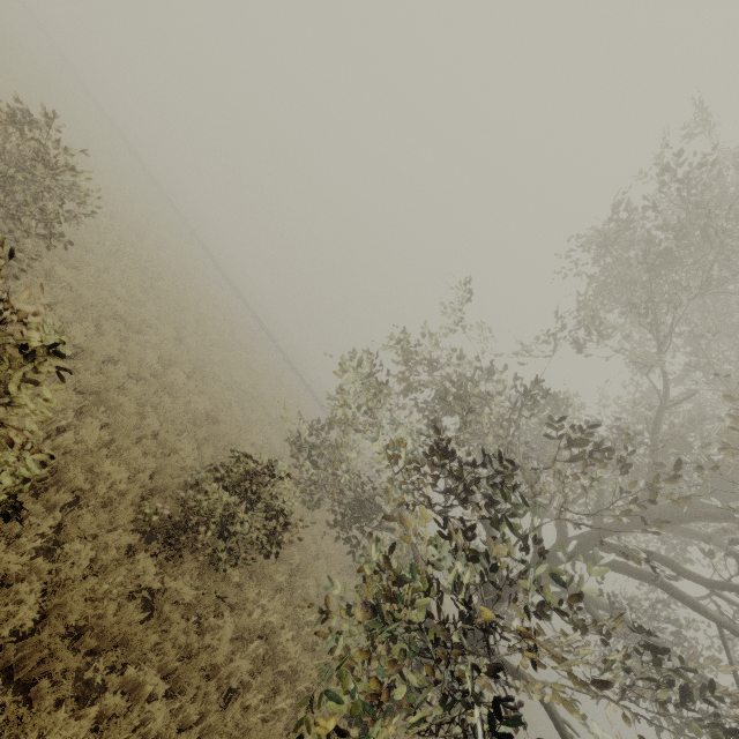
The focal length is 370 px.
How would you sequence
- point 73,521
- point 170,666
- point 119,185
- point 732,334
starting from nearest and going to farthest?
point 170,666 → point 73,521 → point 732,334 → point 119,185

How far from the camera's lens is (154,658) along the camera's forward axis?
17.4 feet

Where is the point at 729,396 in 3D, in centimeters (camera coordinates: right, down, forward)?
(532, 40, 547)

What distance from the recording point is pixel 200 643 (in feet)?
20.0

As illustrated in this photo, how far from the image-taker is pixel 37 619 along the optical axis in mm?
4348

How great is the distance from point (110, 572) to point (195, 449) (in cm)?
468

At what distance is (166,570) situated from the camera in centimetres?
676

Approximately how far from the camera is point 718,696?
4.52 metres

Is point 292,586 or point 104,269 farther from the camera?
point 104,269

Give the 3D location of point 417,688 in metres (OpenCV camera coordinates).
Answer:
(0.52, 3.46, 4.01)

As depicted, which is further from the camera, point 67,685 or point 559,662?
point 67,685

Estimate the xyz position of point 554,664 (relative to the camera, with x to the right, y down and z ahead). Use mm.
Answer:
(2708, 4310, 5398)

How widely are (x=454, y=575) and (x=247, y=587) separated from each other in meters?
5.93

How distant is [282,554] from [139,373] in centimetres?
654

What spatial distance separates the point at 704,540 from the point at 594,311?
6.20 m

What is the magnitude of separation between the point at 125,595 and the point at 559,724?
25.7ft

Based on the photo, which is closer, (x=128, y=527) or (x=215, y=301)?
(x=128, y=527)

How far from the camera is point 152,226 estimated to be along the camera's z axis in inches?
870

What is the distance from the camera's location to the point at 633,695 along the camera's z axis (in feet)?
16.7

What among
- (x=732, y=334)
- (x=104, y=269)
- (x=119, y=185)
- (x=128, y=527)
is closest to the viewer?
(x=128, y=527)

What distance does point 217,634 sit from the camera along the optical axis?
6637 millimetres
